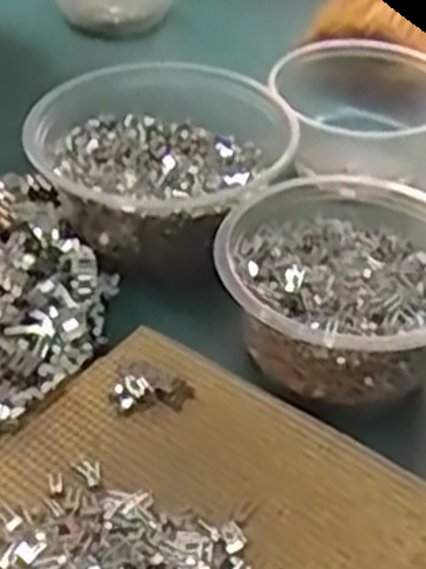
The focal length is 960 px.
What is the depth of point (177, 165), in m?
0.48
